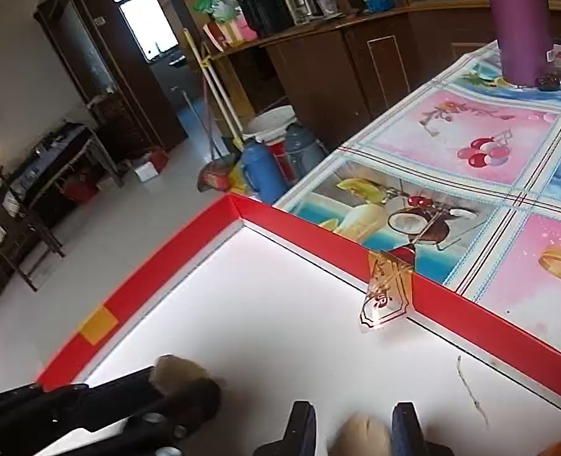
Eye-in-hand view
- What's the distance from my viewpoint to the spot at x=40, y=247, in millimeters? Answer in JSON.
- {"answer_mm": 3283}
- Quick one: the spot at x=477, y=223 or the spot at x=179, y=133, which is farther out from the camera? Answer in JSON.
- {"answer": "spot at x=179, y=133"}
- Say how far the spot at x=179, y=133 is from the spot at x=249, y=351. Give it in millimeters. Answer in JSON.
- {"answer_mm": 3602}
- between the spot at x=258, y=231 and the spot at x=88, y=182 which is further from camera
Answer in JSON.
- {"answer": "spot at x=88, y=182"}
